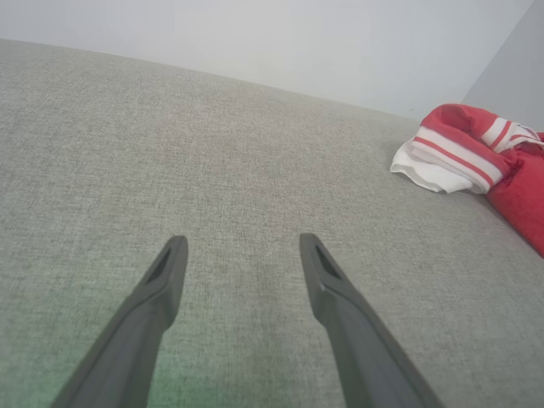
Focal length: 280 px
(1) From where the camera sits, does the spot at pixel <345, 345> lie nearer than the spot at pixel <147, 69>?
Solution: Yes
(2) From where the camera sits, does the spot at pixel <487, 260> lie nearer than the spot at pixel <56, 372>?
Solution: No
(3) From where the camera sits, does the spot at pixel <189, 87> lie nearer than the spot at pixel <151, 155>?
Solution: No
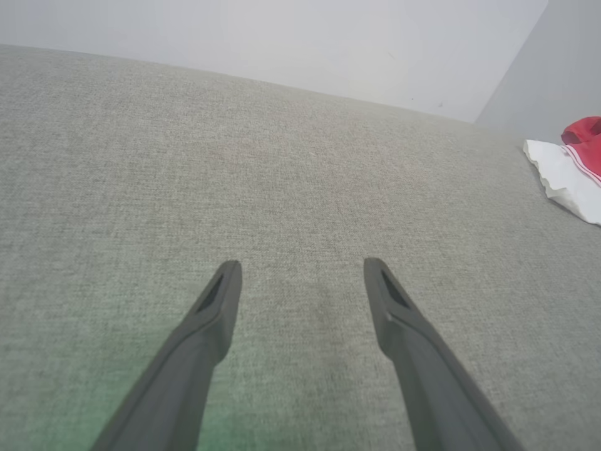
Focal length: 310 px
(4) From where the camera sits, does the spot at pixel <519, 307> lie nearer than the spot at pixel <304, 118>?
Solution: Yes
(5) From where the camera sits, does the spot at pixel <254, 260> lie nearer than the spot at pixel <484, 238>?
Solution: Yes
(6) From where the camera sits, does the spot at pixel <25, 59> lie nearer than the spot at pixel <163, 289>?
Solution: No
